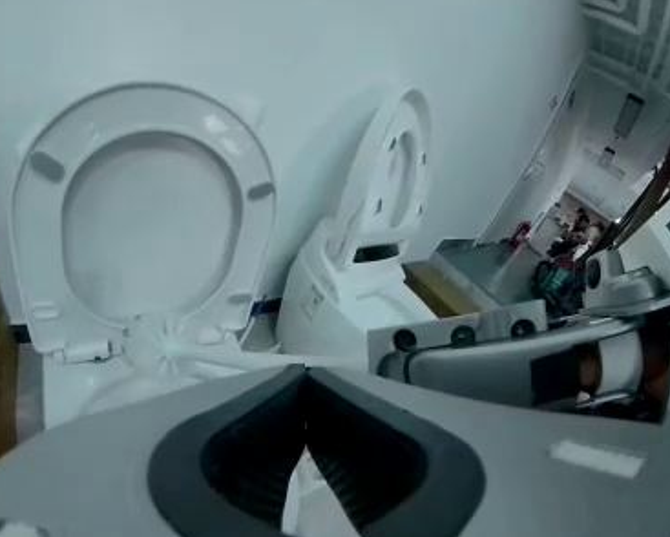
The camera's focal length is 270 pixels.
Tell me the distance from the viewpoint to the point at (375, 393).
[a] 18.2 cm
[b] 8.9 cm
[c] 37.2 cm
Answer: [b]
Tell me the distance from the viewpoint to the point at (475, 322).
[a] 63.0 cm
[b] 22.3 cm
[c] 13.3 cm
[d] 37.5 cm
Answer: [c]
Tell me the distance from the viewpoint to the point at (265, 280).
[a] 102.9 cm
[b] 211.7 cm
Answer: [a]
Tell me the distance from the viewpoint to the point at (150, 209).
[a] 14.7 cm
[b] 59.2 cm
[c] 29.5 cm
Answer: [c]
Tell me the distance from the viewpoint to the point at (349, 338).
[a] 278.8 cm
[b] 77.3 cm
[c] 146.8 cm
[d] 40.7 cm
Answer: [b]
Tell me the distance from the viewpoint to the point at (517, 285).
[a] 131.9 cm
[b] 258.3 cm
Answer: [b]
